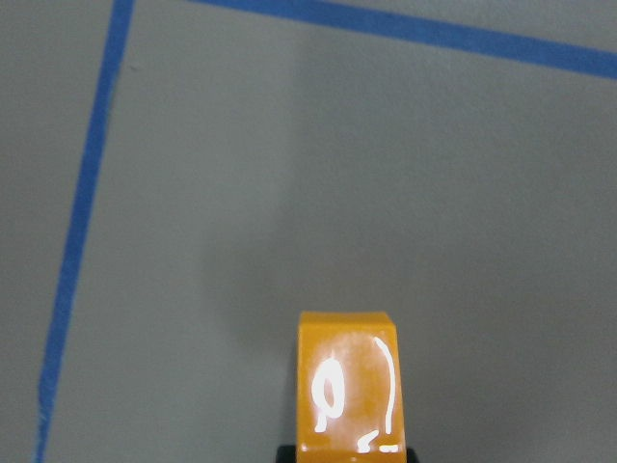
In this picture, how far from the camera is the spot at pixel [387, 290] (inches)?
About 7.5 inches.
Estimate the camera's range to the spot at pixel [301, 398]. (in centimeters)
Roughly 13.8 centimeters from the viewpoint.
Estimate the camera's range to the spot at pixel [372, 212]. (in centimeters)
Roughly 18.9 centimeters from the viewpoint.
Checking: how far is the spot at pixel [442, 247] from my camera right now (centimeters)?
18.6 centimeters, roughly.
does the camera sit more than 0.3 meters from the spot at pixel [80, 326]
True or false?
false
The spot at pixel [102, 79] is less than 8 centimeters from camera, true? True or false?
false
